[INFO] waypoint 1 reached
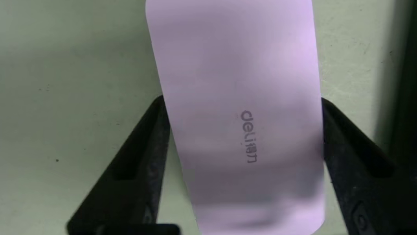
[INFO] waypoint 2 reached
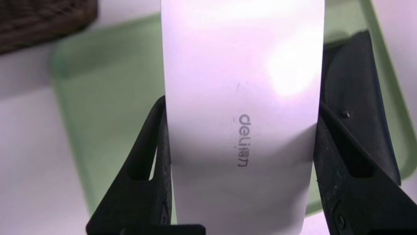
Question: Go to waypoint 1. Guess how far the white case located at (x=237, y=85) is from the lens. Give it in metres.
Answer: 0.096

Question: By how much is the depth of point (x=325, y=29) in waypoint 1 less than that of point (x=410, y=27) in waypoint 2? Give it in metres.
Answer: 0.192

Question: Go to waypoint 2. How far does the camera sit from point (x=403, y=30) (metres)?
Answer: 0.310

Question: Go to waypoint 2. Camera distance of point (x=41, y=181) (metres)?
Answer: 0.289

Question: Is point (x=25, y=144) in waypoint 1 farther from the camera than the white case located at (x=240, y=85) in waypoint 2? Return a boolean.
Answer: true

